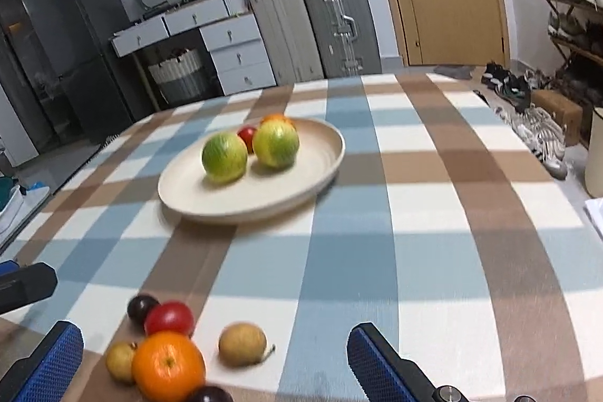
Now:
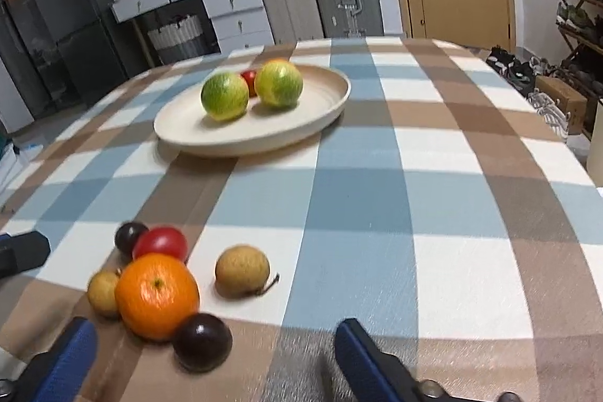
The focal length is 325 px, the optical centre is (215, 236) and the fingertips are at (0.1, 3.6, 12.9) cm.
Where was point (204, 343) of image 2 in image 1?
out of view
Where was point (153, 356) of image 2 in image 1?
out of view
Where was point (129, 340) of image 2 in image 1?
out of view
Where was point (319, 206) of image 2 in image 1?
[314, 275]
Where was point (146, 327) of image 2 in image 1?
[160, 396]
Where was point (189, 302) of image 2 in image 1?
[196, 375]
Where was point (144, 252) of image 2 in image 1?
[156, 330]
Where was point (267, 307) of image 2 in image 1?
[264, 374]
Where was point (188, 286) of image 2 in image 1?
[195, 360]
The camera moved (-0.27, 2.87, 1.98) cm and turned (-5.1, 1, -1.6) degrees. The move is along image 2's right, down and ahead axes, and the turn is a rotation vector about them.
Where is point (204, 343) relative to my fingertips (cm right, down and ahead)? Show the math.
Match in image 1: out of view, so can't triangulate
Estimated depth: about 13.1 cm
Right of the camera: about -0.5 cm
Down from the camera: about 4.5 cm
From the fingertips = (right, down, depth) - fingertips = (-0.5, 4.5, 13.1) - (0.1, 3.6, 12.9) = (-0.6, 0.9, 0.2) cm
Between the fingers? yes
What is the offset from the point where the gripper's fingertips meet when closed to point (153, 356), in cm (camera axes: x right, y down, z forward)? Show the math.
Match in image 1: out of view, so can't triangulate
Estimated depth: about 15.4 cm
Right of the camera: about -3.1 cm
Down from the camera: about 6.1 cm
From the fingertips = (right, down, depth) - fingertips = (-3.1, 6.1, 15.4) - (0.1, 3.6, 12.9) = (-3.2, 2.5, 2.5) cm
Between the fingers? no
